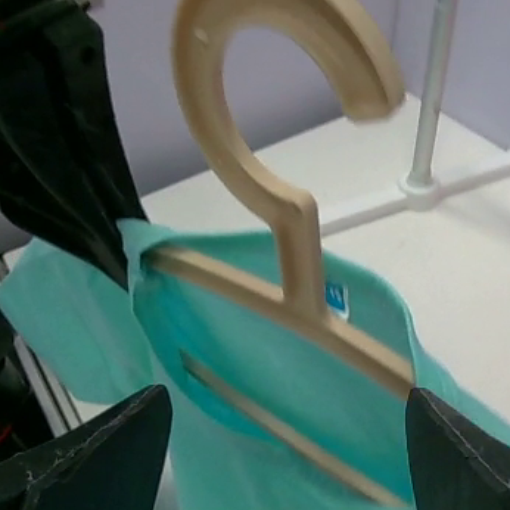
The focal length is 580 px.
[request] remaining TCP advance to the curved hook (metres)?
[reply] 0.056
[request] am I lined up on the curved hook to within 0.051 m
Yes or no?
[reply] no
